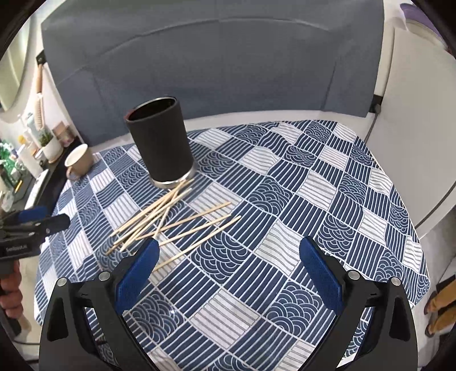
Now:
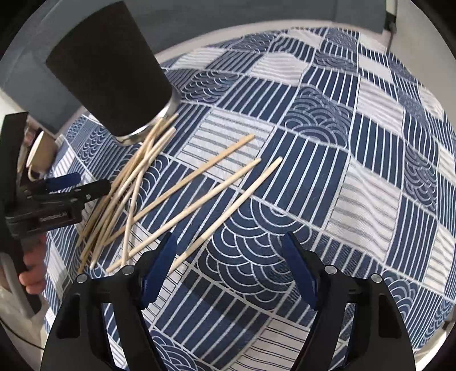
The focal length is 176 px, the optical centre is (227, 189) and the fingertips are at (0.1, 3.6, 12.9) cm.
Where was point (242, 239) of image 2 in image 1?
[214, 249]
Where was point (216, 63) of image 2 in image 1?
[223, 147]
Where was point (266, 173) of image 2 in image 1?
[231, 221]
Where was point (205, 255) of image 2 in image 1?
[195, 253]
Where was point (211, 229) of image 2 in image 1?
[200, 242]
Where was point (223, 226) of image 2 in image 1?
[206, 241]
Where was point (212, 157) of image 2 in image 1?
[208, 209]
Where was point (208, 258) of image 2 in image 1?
[196, 254]
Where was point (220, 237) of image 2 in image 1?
[204, 246]
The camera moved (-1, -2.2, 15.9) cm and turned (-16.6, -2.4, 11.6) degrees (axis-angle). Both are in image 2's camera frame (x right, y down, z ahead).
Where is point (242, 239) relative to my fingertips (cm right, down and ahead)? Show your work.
Match in image 1: (214, 249)
Lens distortion: too large to triangulate
Depth by eye ≈ 12.7 cm
Right of the camera = (x − centre x) × depth ÷ focal length = (242 − 227) × 12.7 ÷ 176 = 1.1 cm
Down from the camera = (y − centre y) × depth ÷ focal length = (239 − 189) × 12.7 ÷ 176 = 3.6 cm
From the fingertips = (right, down, depth) − fingertips = (1.1, 3.6, 12.7) − (0.1, 3.6, 12.9) = (1.0, 0.0, -0.2) cm
Would closing now pinch that exact spot? yes
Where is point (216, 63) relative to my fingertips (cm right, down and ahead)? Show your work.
Match in image 1: (223, 147)
Lens distortion: too large to triangulate
Depth by eye ≈ 22.2 cm
Right of the camera ≈ -1.8 cm
Down from the camera ≈ -19.6 cm
From the fingertips = (right, down, depth) − fingertips = (-1.8, -19.6, 22.2) − (0.1, 3.6, 12.9) = (-1.9, -23.2, 9.3) cm
Would closing now pinch that exact spot? no
